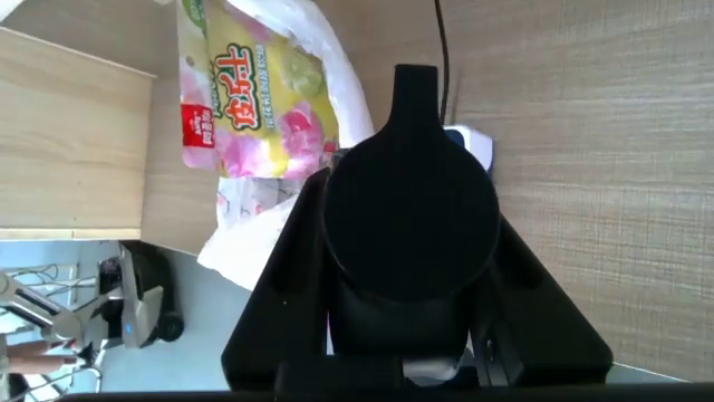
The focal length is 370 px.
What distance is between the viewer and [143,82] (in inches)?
27.78

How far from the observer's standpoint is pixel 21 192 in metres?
0.586

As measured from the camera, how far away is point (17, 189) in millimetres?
582

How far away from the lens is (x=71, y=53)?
2.025 feet

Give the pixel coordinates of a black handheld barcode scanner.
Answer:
[412, 212]

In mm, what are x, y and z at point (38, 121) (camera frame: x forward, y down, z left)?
(599, -126, 530)

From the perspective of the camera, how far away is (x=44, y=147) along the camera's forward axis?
606 mm

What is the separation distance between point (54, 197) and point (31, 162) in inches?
2.55

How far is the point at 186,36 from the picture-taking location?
13.08 inches

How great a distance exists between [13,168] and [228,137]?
0.485 meters

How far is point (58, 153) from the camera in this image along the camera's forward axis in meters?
0.621

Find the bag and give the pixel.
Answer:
[324,50]

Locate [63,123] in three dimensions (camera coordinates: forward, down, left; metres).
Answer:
(0.624, -0.127, 0.510)

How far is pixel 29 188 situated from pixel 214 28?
1.617 feet

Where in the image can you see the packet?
(256, 95)

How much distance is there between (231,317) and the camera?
4.987 feet
